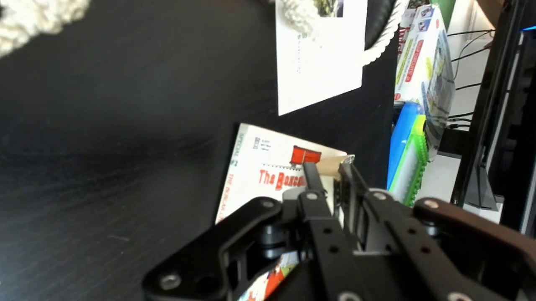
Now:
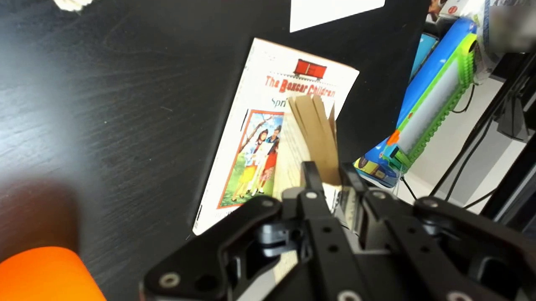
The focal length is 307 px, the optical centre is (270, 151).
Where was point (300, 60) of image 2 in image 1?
[295, 147]
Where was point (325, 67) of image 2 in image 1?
[320, 154]
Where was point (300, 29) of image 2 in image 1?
[288, 112]
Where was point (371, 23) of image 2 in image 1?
[353, 104]
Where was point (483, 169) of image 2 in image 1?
hidden
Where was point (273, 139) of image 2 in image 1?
hidden
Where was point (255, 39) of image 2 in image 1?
[242, 124]
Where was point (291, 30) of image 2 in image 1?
[280, 113]
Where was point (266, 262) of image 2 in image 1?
on the gripper
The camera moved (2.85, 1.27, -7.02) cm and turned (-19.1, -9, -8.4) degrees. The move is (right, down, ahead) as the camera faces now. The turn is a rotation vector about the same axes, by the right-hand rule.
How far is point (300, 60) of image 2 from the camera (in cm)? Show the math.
In image 1: (295, 147)
Lens distortion: small
Corrected for the turn = (295, 147) rotated by (19.1, 9, 8.4) degrees = (356, 47)
Disparity in x = 356 - 300 = 56 px
Pixels from centre = 356 - 270 = 86 px
Depth = (focal length * move right - pixels from centre * move ahead) / disparity = (307 * 2.85 - 86 * (-7.02)) / 56 = (874.95 - (-603.72)) / 56 = 1478.67 / 56 = 26.4 cm
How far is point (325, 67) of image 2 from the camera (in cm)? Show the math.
In image 1: (320, 154)
Lens distortion: small
Corrected for the turn = (320, 154) rotated by (19.1, 9, 8.4) degrees = (382, 58)
Disparity in x = 382 - 325 = 57 px
Pixels from centre = 382 - 270 = 112 px
Depth = (focal length * move right - pixels from centre * move ahead) / disparity = (307 * 2.85 - 112 * (-7.02)) / 57 = (874.95 - (-786.24)) / 57 = 1661.19 / 57 = 29.1 cm
